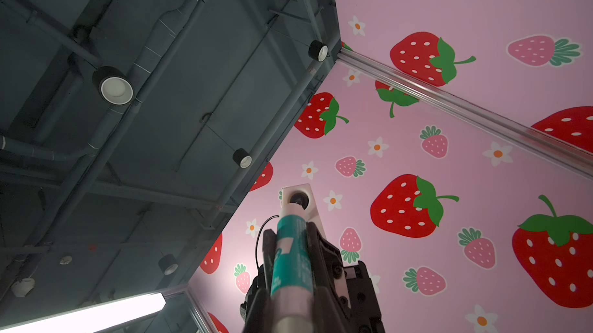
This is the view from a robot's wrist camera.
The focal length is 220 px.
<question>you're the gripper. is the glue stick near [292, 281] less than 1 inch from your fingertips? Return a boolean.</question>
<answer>True</answer>
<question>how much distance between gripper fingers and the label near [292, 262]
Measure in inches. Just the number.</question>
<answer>0.6</answer>
